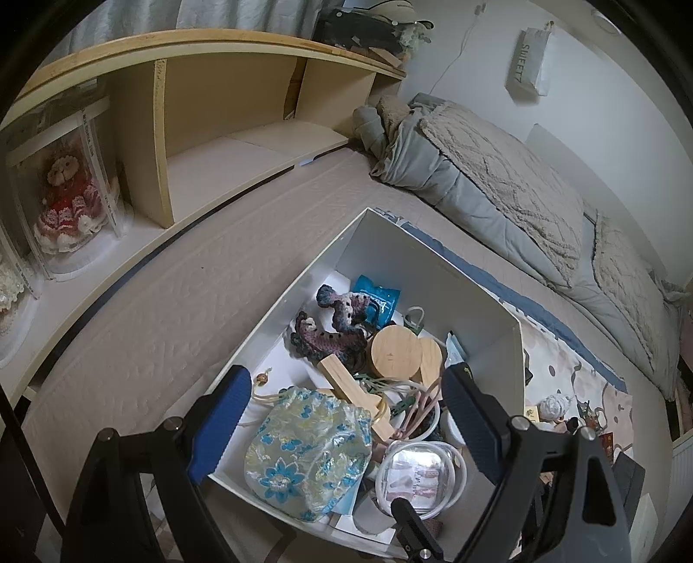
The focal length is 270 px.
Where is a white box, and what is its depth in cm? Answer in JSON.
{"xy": [371, 247], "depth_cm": 33.6}
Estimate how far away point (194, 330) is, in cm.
27.6
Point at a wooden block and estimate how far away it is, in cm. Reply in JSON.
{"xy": [395, 351], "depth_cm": 29.5}
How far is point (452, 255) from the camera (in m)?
0.521
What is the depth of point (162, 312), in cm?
27.4
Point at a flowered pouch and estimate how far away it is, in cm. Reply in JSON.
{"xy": [309, 450], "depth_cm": 15.5}
